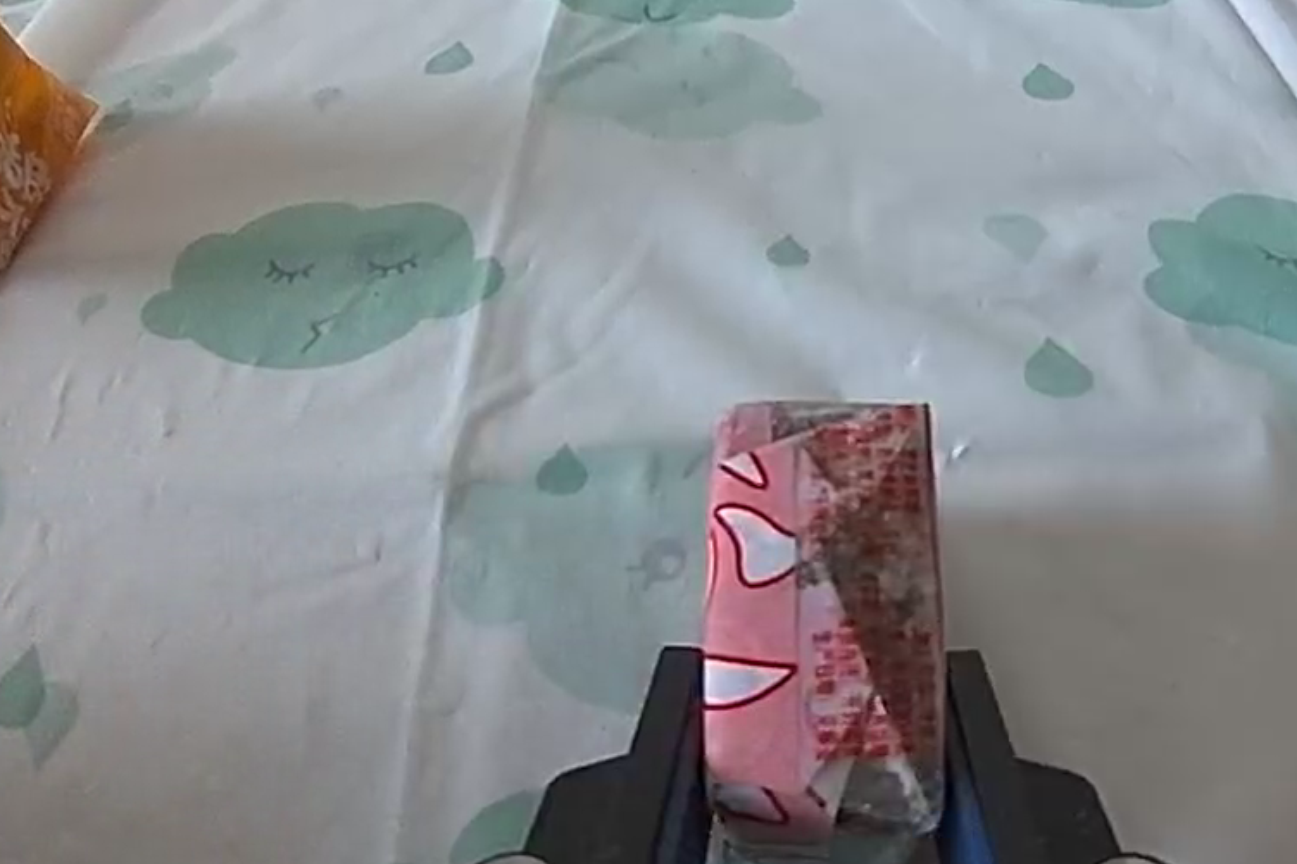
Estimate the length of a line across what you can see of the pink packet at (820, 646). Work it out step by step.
True size ≈ 2.4 cm
Edge pixels: (704, 646), (942, 646)
Size in the image = 942 − 704 = 238 px
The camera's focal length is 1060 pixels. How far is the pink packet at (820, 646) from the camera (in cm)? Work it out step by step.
Distance = focal length × true size / size in the image = 1060 × 2.4 / 238 = 10.7 cm
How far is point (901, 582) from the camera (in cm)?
10.6
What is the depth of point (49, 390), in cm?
16.1
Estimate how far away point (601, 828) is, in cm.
8.5
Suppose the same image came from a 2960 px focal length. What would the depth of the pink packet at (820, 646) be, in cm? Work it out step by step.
Distance = focal length × true size / size in the image = 2960 × 2.4 / 238 = 29.8 cm
